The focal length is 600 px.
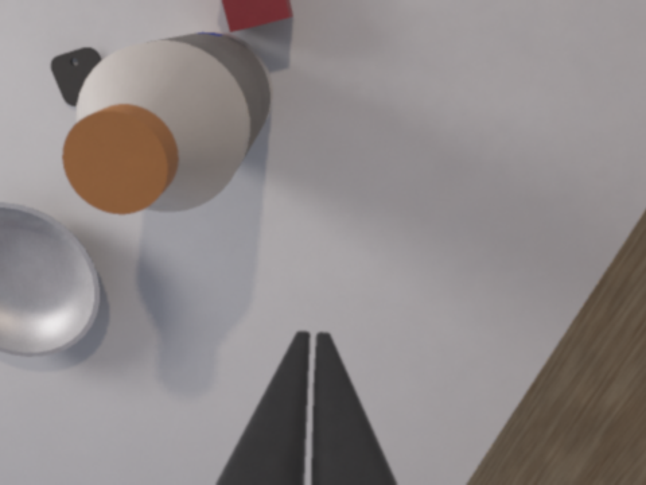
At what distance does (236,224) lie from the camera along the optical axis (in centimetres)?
33.9

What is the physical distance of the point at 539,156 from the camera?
1.058ft

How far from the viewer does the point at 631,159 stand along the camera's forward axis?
322 millimetres

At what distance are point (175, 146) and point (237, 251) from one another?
172 millimetres

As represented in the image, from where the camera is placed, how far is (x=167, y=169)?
6.60 inches

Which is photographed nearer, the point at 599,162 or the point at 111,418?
the point at 599,162

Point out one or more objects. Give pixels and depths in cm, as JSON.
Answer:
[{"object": "bottle", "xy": [167, 123], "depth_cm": 18.1}, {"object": "bowl", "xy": [14, 279], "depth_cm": 35.0}, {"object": "key", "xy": [73, 73], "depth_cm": 30.7}]

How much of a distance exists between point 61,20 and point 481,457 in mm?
361

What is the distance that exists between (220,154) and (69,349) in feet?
0.759

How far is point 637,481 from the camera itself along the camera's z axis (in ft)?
2.048

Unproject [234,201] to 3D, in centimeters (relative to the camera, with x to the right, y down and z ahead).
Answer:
(-5.0, -2.3, 33.4)

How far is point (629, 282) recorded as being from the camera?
0.757m

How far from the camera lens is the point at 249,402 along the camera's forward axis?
38.4cm

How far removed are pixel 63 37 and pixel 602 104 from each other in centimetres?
28.0

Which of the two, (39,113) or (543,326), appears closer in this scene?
(39,113)

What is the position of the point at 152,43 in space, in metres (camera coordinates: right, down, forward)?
(-0.058, -0.067, 0.200)

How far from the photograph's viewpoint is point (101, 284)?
355mm
